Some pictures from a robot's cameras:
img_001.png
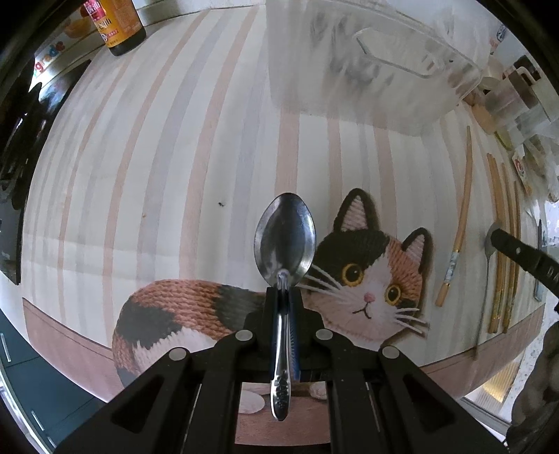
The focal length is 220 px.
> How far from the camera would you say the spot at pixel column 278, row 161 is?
About 14.9 cm
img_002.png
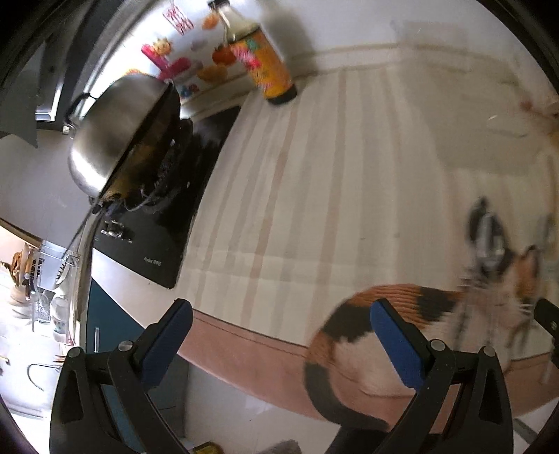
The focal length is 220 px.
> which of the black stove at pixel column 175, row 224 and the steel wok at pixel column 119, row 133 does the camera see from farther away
The black stove
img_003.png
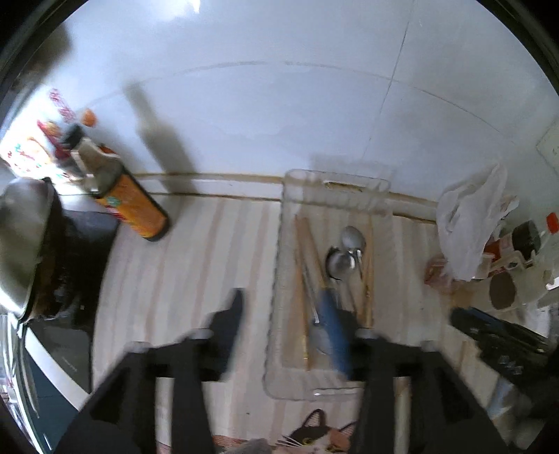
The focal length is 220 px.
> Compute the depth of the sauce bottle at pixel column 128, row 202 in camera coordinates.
About 23.3 cm
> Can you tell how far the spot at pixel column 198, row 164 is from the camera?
About 31.3 cm
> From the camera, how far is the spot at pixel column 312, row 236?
About 33.3 cm
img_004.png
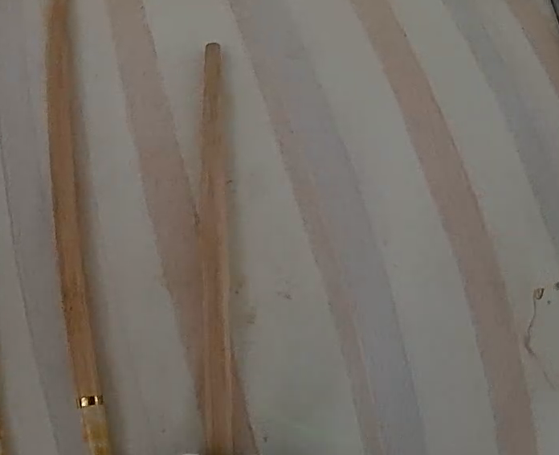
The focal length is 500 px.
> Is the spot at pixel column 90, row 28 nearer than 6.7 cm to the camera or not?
No
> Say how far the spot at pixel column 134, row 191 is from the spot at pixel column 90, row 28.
About 5.8 cm
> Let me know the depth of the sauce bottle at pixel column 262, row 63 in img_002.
About 25.4 cm
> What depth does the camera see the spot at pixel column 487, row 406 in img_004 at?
About 11.9 cm
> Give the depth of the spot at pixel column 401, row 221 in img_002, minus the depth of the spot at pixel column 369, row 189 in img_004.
4.7 cm
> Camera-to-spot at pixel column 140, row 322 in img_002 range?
About 27.9 cm
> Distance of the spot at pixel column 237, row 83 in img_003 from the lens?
About 17.2 cm
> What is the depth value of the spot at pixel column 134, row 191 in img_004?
About 12.5 cm
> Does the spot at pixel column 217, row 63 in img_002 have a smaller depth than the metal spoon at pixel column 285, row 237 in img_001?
No
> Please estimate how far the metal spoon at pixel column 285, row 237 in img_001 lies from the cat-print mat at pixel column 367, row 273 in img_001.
About 6.9 cm
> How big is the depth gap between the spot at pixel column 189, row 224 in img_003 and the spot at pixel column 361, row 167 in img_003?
About 7.9 cm
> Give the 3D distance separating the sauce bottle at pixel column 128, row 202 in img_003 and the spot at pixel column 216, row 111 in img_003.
About 16.4 cm
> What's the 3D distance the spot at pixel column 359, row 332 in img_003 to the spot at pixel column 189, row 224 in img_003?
About 33.2 cm
